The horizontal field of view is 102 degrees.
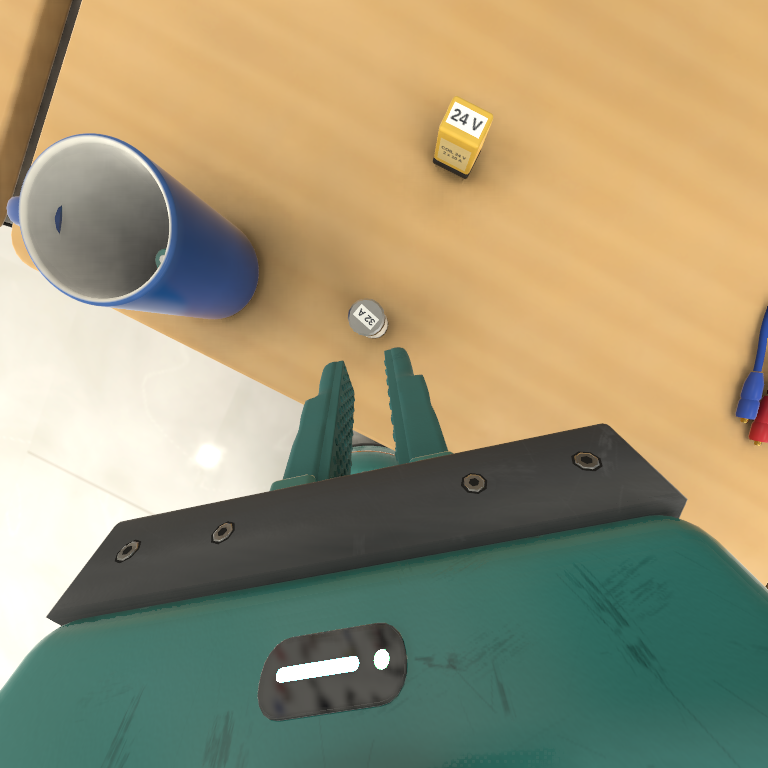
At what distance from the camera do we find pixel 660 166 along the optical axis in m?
0.218

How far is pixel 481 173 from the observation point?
225 millimetres

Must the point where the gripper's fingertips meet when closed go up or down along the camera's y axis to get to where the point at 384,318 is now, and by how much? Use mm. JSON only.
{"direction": "up", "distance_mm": 33}

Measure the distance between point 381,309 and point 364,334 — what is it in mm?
18

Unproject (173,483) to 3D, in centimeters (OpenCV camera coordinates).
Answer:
(-73.9, 34.9, 108.4)

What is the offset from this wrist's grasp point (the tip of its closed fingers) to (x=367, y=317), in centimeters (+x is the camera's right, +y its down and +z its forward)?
(-0.2, -3.4, 3.1)

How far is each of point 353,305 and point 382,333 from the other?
0.153ft

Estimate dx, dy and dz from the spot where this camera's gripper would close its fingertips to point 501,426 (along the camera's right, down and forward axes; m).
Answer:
(0.101, 0.040, 0.093)

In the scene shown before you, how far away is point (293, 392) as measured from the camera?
0.824ft

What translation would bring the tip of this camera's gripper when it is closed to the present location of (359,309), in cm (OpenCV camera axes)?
(-0.7, -3.8, 3.1)

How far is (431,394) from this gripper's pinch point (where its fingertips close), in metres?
0.104

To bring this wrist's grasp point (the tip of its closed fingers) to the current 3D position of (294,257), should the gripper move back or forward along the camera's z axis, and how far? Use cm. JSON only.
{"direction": "forward", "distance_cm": 8.6}

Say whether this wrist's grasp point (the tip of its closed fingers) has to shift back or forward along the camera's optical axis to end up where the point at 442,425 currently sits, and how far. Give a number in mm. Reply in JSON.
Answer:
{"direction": "forward", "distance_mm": 95}

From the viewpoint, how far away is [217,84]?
0.747ft

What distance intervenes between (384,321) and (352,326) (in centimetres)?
2.0

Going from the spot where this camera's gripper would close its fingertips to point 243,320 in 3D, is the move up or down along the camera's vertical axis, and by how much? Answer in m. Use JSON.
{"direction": "up", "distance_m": 0.045}

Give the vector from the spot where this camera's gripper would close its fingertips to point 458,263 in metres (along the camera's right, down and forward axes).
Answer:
(0.064, -0.085, 0.080)

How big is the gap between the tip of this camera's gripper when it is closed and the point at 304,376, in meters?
0.112

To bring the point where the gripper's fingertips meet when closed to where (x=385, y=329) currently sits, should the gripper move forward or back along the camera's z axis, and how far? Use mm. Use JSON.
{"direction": "forward", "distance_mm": 74}

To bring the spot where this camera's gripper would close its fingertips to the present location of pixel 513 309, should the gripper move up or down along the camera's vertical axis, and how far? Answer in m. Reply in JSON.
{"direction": "up", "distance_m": 0.051}
